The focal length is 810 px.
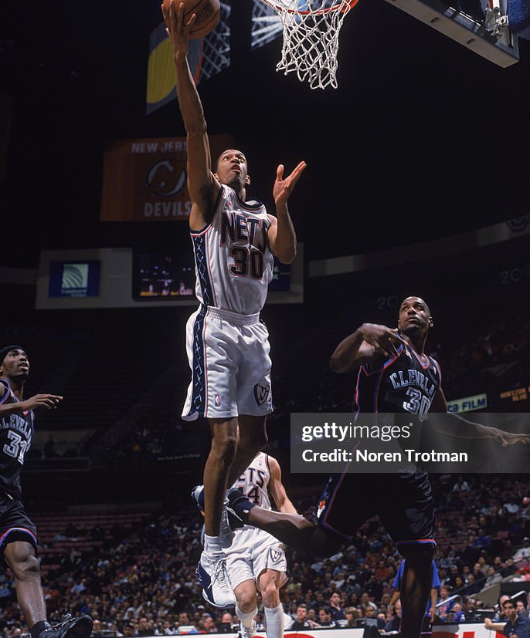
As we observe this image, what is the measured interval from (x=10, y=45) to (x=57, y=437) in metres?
11.5

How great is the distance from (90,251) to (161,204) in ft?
11.1

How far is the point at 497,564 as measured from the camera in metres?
13.3

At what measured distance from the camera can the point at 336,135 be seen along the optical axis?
63.4 ft

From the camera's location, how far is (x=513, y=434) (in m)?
5.74

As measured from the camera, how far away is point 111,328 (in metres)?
26.1

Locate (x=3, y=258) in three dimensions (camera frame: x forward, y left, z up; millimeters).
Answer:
(23982, 7683, 1772)

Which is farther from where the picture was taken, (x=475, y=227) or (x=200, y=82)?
(x=475, y=227)

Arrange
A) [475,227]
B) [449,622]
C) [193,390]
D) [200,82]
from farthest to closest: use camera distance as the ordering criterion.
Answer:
1. [475,227]
2. [200,82]
3. [449,622]
4. [193,390]

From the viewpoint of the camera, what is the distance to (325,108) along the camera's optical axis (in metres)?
18.6

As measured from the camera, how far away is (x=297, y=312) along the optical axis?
80.8 ft

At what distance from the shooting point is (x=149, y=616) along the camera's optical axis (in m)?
15.3

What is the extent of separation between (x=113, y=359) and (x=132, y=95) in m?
8.94

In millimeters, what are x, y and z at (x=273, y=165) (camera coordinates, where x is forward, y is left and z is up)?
(20618, -207, 3915)

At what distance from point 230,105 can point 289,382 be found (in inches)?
315

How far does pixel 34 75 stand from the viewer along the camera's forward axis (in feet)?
67.7

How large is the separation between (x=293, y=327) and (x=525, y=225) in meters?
8.32

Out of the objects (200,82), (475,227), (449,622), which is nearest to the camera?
(449,622)

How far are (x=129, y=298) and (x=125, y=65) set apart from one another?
616 centimetres

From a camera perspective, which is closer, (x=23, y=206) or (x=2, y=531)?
(x=2, y=531)

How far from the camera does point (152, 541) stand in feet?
64.2

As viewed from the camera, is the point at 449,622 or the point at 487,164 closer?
the point at 449,622

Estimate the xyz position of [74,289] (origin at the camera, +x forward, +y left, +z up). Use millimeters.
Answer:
(21000, 4905, 758)
